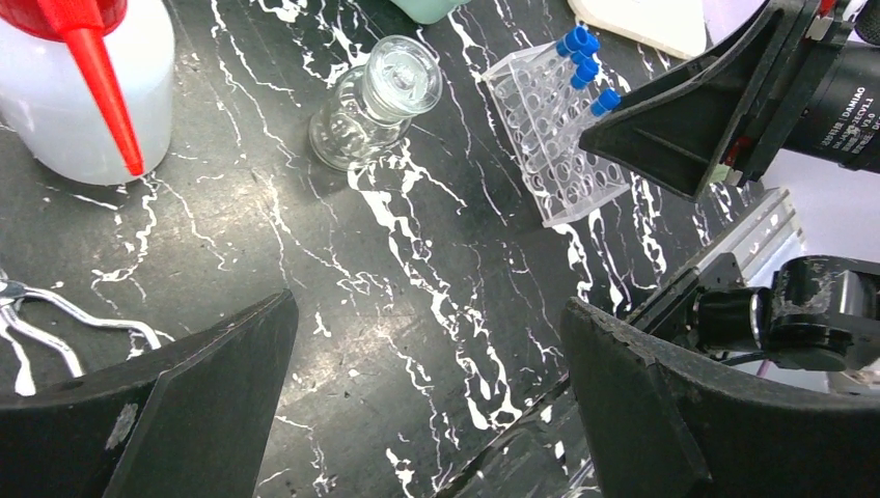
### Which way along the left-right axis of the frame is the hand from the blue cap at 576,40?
Left

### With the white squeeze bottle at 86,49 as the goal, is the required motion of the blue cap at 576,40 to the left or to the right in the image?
Left

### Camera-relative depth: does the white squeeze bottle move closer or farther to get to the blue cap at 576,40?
Farther

